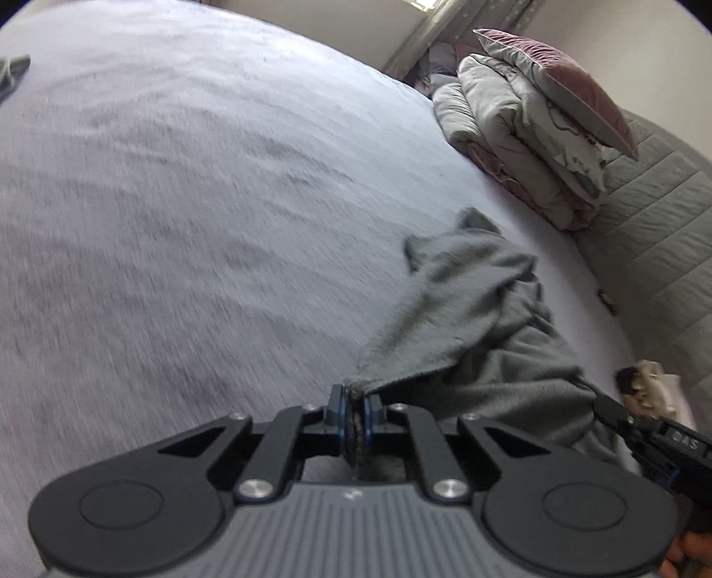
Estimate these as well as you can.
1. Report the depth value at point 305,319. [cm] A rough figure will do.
approx. 21 cm
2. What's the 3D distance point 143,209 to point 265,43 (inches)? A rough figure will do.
approx. 33 in
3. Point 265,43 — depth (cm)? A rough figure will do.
approx. 67 cm
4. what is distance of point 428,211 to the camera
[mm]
approx. 417 mm
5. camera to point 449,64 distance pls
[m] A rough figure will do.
approx. 1.56 m
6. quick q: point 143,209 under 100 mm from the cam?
no
